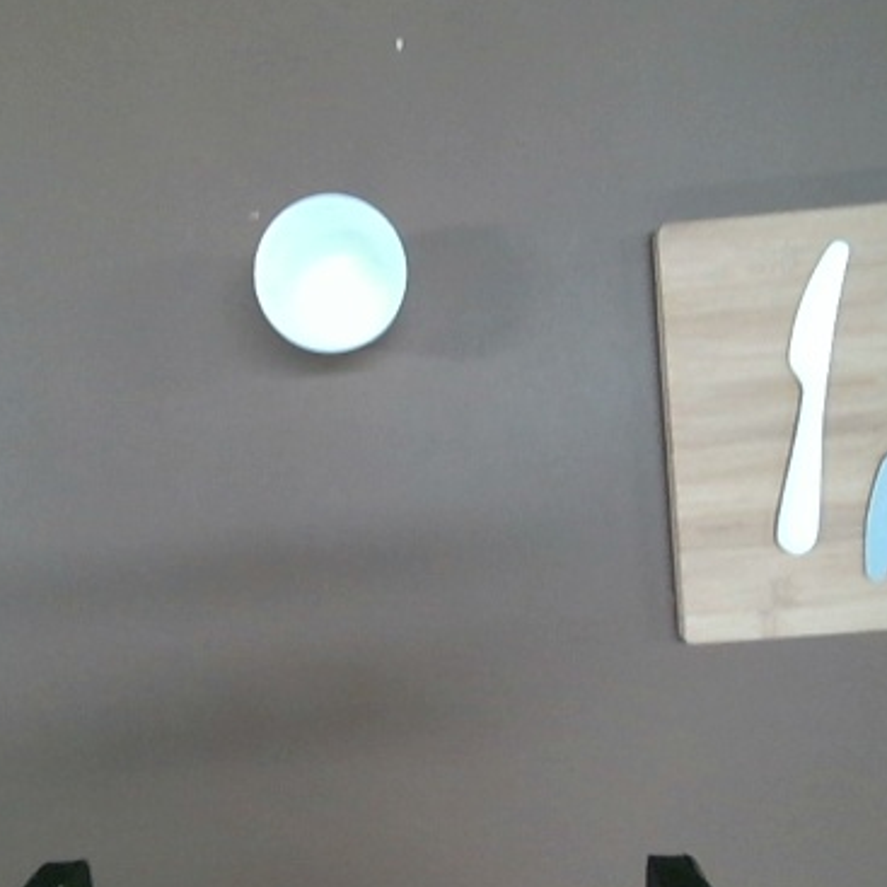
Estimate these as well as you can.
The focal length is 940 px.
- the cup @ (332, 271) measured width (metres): 0.076
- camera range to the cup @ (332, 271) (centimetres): 49.0
